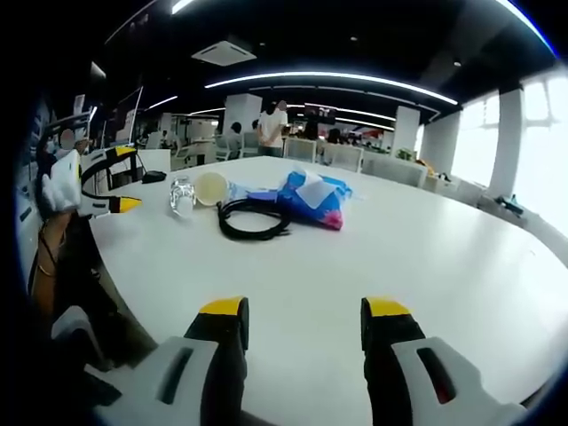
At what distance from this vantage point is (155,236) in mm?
256

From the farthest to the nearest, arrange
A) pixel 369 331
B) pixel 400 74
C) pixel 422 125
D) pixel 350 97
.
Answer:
pixel 350 97 > pixel 422 125 > pixel 400 74 > pixel 369 331

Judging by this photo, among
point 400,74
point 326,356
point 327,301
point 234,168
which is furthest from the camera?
point 400,74

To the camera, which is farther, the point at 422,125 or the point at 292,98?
the point at 292,98

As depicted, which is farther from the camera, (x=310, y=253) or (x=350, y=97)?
(x=350, y=97)

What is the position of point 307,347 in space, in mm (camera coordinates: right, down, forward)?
(9, 120, 140)

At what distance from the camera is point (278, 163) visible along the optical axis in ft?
3.400

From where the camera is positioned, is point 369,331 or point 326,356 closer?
point 369,331

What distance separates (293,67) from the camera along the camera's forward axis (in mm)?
3045

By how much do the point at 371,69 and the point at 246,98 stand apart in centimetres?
284.2

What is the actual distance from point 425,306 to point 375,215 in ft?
1.028

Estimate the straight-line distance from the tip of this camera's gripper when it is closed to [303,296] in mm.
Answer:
83

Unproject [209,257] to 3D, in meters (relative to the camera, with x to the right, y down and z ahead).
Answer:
(-0.122, 0.059, 0.239)

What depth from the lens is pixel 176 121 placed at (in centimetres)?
414.1

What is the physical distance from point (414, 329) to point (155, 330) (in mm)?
208

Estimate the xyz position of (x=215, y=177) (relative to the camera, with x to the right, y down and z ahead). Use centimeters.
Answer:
(-19.2, -9.0, 40.5)

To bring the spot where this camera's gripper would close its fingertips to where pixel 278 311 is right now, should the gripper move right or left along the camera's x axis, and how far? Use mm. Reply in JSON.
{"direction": "left", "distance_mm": 31}

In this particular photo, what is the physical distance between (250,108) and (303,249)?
14.897 ft

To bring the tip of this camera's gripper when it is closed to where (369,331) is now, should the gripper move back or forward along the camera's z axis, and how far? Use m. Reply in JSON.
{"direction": "back", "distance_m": 0.054}

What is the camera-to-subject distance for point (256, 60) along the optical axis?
9.390 feet

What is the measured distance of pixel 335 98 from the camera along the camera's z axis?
4.220 m

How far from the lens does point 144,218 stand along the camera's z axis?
29.9cm

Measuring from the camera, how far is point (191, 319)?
0.143 m

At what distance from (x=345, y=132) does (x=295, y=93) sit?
5.683 feet

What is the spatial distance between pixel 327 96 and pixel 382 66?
1988mm

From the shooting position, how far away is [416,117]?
3.522m

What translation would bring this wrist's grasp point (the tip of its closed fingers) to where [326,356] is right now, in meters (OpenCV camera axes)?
(0.015, 0.070, 0.004)
